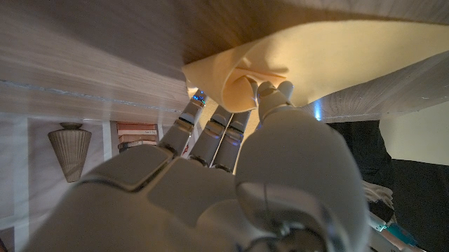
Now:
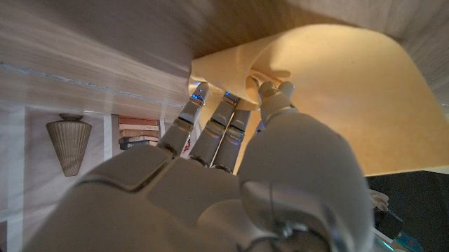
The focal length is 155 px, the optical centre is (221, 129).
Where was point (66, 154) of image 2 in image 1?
[67, 161]
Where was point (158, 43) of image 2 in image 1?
[140, 58]
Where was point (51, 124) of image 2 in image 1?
[52, 133]
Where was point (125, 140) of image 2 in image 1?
[124, 145]
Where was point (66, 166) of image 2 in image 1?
[68, 172]
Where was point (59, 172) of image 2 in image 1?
[61, 178]
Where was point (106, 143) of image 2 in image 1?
[106, 148]
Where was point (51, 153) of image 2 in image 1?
[53, 161]
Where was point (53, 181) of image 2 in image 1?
[56, 187]
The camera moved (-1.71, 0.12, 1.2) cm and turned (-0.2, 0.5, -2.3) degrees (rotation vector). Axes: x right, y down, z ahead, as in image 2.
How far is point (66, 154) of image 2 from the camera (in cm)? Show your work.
Match in image 1: (67, 161)
Lens distortion: small
Corrected for the turn = (67, 161) rotated by (0.2, -0.5, 2.3) degrees = (63, 154)
Parallax in x = 63 - 66 = -3 px, too small to triangulate
Depth ≈ 35.3 cm
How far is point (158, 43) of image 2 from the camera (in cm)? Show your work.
Match in image 1: (140, 58)
Lens distortion: small, but non-square pixels can throw off triangulation
Depth ≈ 10.3 cm
